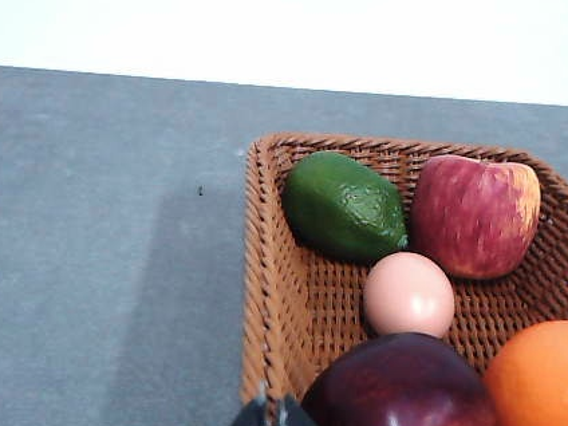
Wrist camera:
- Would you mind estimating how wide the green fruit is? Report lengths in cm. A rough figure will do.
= 6
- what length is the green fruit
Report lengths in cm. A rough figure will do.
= 8
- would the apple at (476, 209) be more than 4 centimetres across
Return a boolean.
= True
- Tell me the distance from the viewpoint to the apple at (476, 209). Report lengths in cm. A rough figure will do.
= 33
